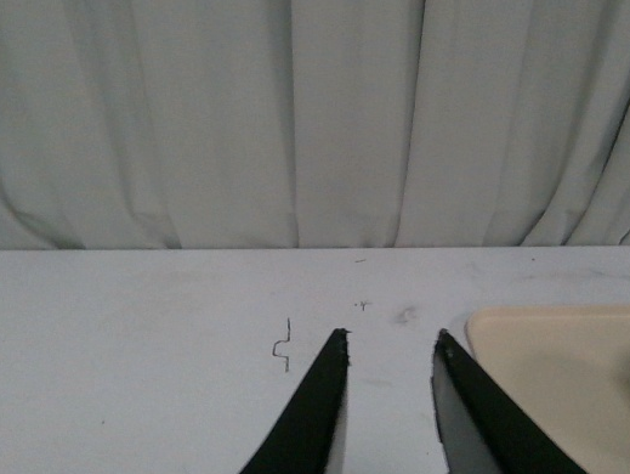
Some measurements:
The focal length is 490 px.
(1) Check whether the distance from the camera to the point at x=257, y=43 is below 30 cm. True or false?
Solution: false
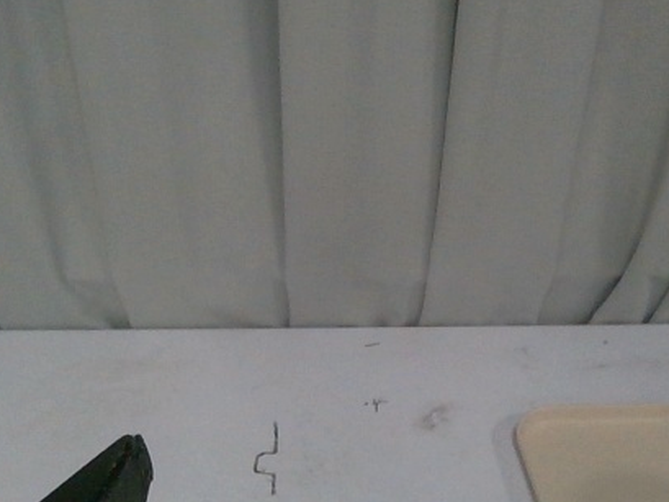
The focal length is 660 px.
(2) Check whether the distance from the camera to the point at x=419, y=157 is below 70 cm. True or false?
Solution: true
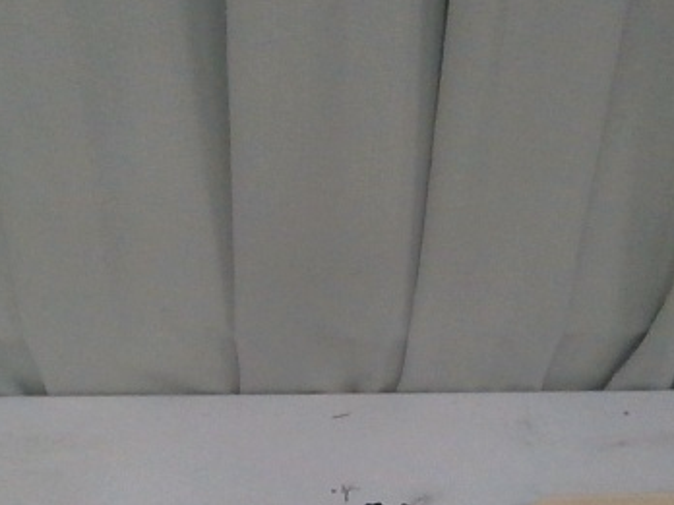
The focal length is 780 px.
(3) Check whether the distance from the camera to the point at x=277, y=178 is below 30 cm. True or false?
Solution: false
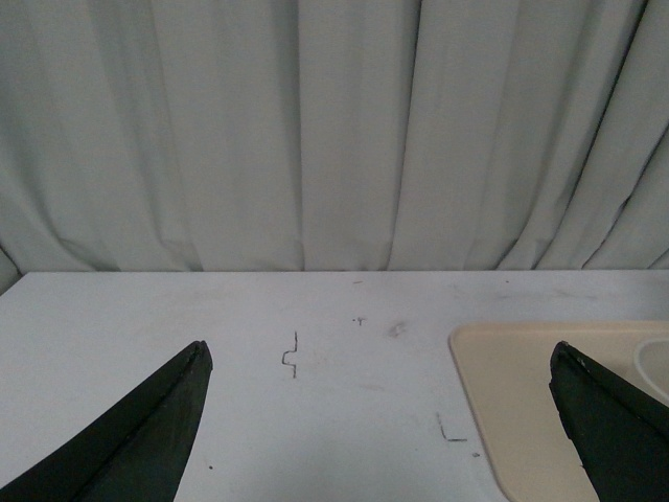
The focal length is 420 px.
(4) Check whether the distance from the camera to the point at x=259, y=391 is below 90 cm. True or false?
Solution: true
